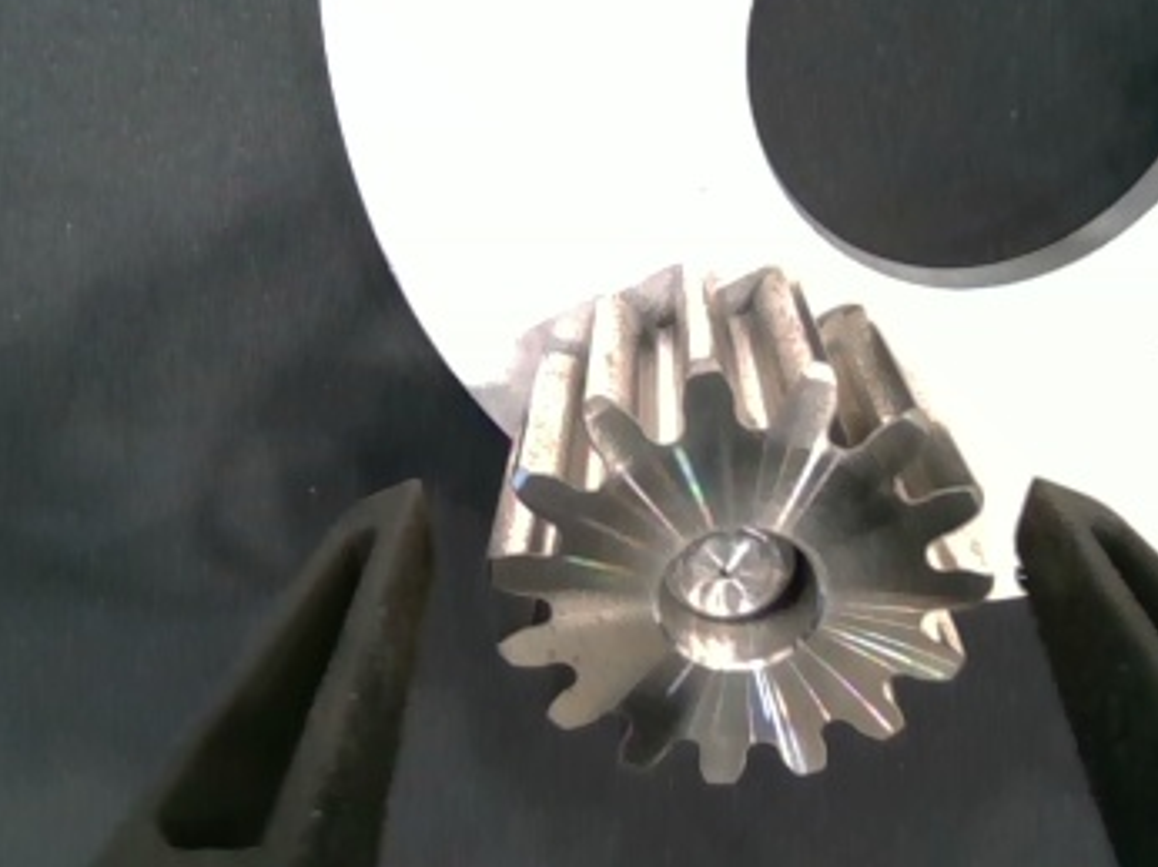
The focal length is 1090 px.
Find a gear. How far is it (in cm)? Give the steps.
Position in the image: (737, 547)
Edge pixels: (489, 551), (978, 492)
Span in the image = √((978 − 489)² + (551 − 492)²) = 493 px
True span ≈ 4.8 cm
Depth = focal length × true span / span in the image = 1090 × 4.8 / 493 = 10.6 cm
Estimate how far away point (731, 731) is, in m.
0.120
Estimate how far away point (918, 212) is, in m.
0.126
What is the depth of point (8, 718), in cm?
17.6
